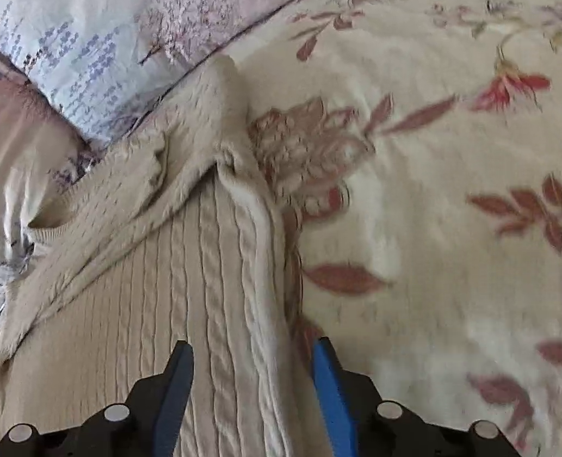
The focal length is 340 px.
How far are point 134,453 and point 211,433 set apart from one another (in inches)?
3.29

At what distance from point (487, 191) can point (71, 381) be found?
0.314m

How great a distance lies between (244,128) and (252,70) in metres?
0.109

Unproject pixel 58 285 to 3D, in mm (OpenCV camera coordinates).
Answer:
(-245, 58, 309)

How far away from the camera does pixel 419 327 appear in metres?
0.115

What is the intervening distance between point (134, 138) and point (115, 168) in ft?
0.142

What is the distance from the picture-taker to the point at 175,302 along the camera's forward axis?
19.1 centimetres

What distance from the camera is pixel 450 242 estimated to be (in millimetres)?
123

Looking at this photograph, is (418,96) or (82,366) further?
(82,366)

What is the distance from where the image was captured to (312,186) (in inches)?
6.91

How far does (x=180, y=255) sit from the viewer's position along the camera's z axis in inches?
8.19

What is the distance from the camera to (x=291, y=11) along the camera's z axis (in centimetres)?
31.6

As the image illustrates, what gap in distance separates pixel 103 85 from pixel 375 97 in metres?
0.326

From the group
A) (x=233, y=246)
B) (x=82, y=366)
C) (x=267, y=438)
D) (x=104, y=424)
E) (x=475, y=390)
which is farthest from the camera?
(x=82, y=366)

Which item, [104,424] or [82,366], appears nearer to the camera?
[104,424]

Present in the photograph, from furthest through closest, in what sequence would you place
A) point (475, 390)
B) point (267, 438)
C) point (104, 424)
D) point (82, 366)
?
1. point (82, 366)
2. point (267, 438)
3. point (475, 390)
4. point (104, 424)

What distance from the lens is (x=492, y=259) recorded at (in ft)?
0.364

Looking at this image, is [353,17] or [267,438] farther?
[353,17]

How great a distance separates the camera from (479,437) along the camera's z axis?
0.061 meters

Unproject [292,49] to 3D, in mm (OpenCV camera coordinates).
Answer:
(13, -157, 267)

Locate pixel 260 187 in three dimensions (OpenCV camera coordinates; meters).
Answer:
(-0.011, -0.022, 0.178)

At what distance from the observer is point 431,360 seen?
106 millimetres

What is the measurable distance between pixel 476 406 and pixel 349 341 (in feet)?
0.188
